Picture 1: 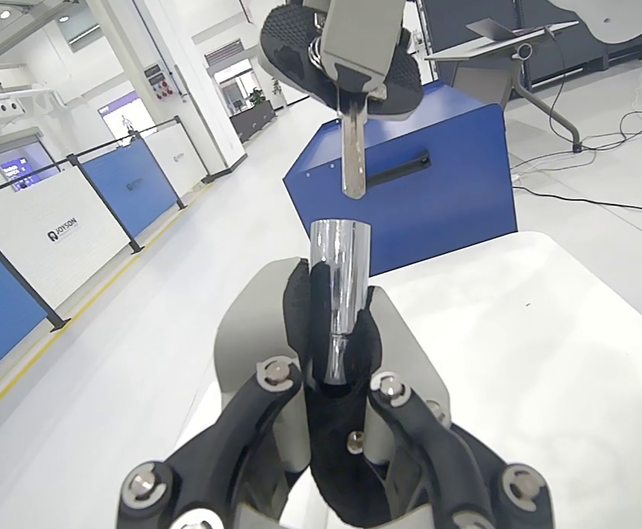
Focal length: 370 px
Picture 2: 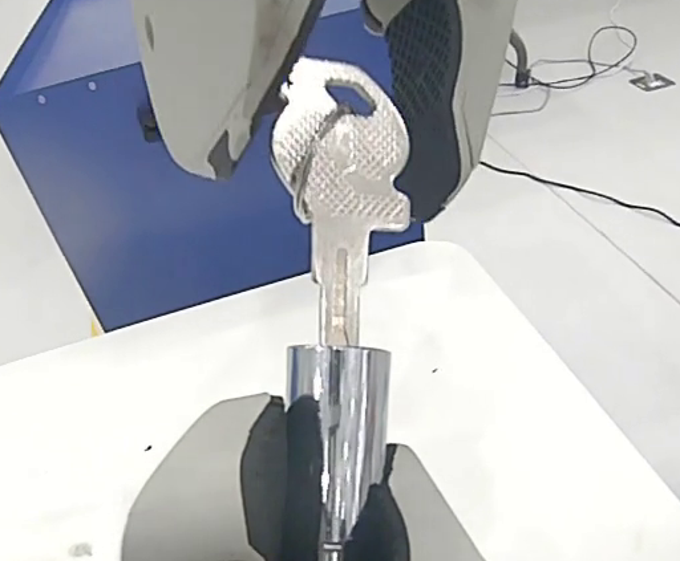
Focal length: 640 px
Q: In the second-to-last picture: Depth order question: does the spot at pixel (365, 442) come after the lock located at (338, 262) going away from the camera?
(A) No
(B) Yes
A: A
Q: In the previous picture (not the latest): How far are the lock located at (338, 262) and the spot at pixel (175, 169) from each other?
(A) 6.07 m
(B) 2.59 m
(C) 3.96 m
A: A
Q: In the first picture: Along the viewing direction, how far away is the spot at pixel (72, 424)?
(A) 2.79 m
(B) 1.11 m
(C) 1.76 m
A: C
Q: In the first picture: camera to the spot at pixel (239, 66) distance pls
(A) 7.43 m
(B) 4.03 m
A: A
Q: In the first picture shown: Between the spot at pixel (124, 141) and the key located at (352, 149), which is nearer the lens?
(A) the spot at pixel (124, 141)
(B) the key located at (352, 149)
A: B
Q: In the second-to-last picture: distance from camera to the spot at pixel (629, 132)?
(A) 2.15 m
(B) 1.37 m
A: A
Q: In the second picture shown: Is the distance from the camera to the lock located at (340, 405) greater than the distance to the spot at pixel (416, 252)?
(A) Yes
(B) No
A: B
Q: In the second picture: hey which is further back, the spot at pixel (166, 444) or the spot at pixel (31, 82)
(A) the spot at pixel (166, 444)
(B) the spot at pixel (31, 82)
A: B
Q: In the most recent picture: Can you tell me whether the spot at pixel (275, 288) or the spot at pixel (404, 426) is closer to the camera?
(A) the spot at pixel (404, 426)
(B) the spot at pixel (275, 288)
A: A
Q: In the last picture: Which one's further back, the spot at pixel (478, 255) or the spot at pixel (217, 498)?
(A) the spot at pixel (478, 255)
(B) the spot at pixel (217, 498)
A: A
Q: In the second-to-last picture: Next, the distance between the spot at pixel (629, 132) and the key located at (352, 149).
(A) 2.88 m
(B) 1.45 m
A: A
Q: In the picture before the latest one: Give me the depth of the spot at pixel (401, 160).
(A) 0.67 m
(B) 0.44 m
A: A
